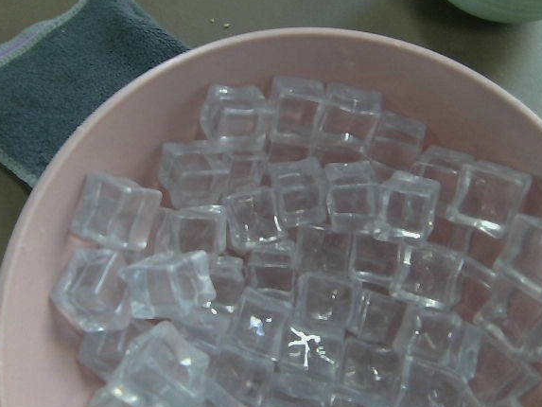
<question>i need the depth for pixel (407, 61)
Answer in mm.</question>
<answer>~170 millimeters</answer>
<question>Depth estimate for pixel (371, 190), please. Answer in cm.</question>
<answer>~18.4 centimeters</answer>
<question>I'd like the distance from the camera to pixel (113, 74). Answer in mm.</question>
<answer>~260 millimeters</answer>
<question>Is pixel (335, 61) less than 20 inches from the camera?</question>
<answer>yes</answer>
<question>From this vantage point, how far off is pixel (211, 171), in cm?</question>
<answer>~18.3 centimeters</answer>
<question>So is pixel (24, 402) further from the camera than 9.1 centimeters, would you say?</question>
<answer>yes</answer>
